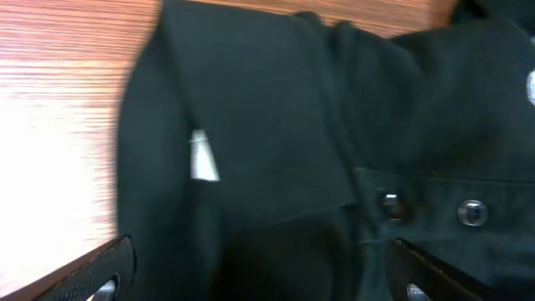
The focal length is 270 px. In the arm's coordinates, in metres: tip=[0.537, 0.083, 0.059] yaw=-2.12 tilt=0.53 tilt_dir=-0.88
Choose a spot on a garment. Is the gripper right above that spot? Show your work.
Garment: at (349, 117)
Spot straight below the gripper: (243, 215)
Error right in the picture ≈ 0.068 m
Error up in the picture ≈ 0.061 m
Picture right, in the arm's axes = (cos(yaw), sin(yaw)) = (cos(-2.12), sin(-2.12)) = (-0.522, -0.853)
Picture up, in the arm's axes = (-sin(yaw), cos(yaw)) = (0.853, -0.522)
Move = error right × picture right + error up × picture up = 0.068 × (-0.522, -0.853) + 0.061 × (0.853, -0.522) = (0.017, -0.090) m
Goal = tip + move = (0.537, 0.083) + (0.017, -0.090) = (0.554, -0.007) m
Length of the move = √(0.017² + (-0.090)²) = 0.092 m
Lined up (within 0.02 m)? 0.092 ≥ 0.02, so no
